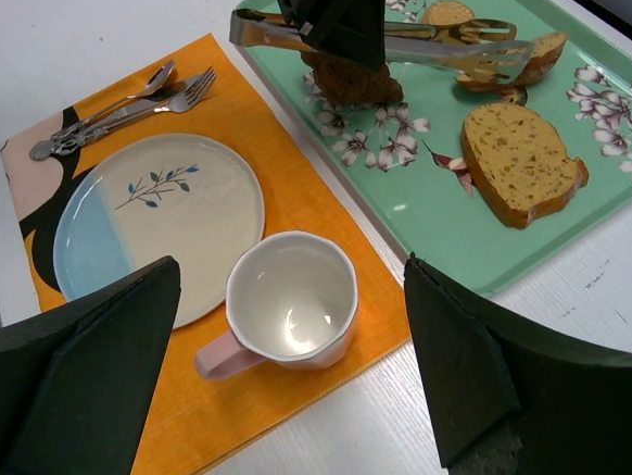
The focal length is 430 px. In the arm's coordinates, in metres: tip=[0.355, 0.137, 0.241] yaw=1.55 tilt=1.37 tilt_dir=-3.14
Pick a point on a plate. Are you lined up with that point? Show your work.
Plate: pixel (180, 197)
Going straight down, the gripper lands at: (327, 362)
Error right in the picture ≈ -0.146 m
Error up in the picture ≈ 0.161 m
Picture right, in the arm's axes = (cos(yaw), sin(yaw)) = (cos(1.55), sin(1.55)) = (0.021, 1.000)
Picture up, in the arm's axes = (-sin(yaw), cos(yaw)) = (-1.000, 0.021)
Move = error right × picture right + error up × picture up = -0.146 × (0.021, 1.000) + 0.161 × (-1.000, 0.021) = (-0.164, -0.143) m
Goal = tip + move = (0.355, 0.137) + (-0.164, -0.143) = (0.191, -0.006) m
Length of the move = √((-0.164)² + (-0.143)²) = 0.218 m
Lined up (within 0.02 m)? 0.218 ≥ 0.02, so no
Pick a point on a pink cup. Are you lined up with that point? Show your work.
Pink cup: pixel (291, 305)
Going straight down, the gripper lands at: (327, 362)
Error right in the picture ≈ -0.030 m
Error up in the picture ≈ 0.045 m
Picture right, in the arm's axes = (cos(yaw), sin(yaw)) = (cos(1.55), sin(1.55)) = (0.021, 1.000)
Picture up, in the arm's axes = (-sin(yaw), cos(yaw)) = (-1.000, 0.021)
Move = error right × picture right + error up × picture up = -0.030 × (0.021, 1.000) + 0.045 × (-1.000, 0.021) = (-0.046, -0.029) m
Goal = tip + move = (0.355, 0.137) + (-0.046, -0.029) = (0.309, 0.108) m
Length of the move = √((-0.046)² + (-0.029)²) = 0.054 m
Lined up (within 0.02 m)? 0.054 ≥ 0.02, so no
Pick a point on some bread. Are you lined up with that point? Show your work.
Bread: pixel (525, 175)
Going straight down, the gripper lands at: (327, 362)
Error right in the picture ≈ 0.175 m
Error up in the picture ≈ 0.154 m
Picture right, in the arm's axes = (cos(yaw), sin(yaw)) = (cos(1.55), sin(1.55)) = (0.021, 1.000)
Picture up, in the arm's axes = (-sin(yaw), cos(yaw)) = (-1.000, 0.021)
Move = error right × picture right + error up × picture up = 0.175 × (0.021, 1.000) + 0.154 × (-1.000, 0.021) = (-0.150, 0.178) m
Goal = tip + move = (0.355, 0.137) + (-0.150, 0.178) = (0.205, 0.315) m
Length of the move = √((-0.150)² + 0.178²) = 0.233 m
Lined up (within 0.02 m)? 0.233 ≥ 0.02, so no
